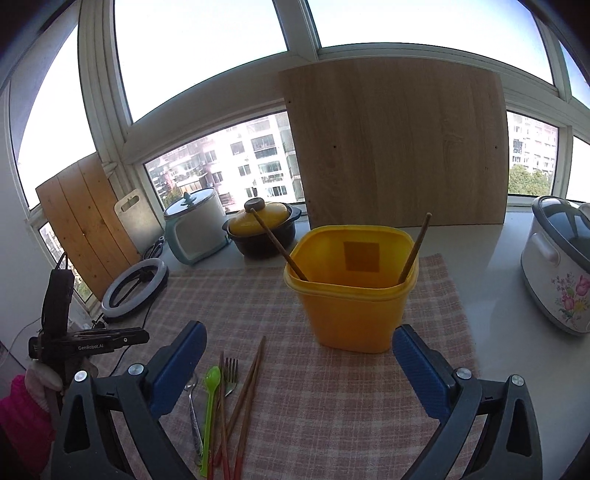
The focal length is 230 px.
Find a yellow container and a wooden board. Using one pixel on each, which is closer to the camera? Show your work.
Yellow container: at (350, 307), depth ≈ 22.0 cm
Wooden board: at (394, 148), depth ≈ 42.2 cm
Comparison: 22.0 < 42.2
Closer to the camera: yellow container
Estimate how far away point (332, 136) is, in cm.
44.2
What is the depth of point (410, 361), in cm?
8.1
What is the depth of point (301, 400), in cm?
25.4
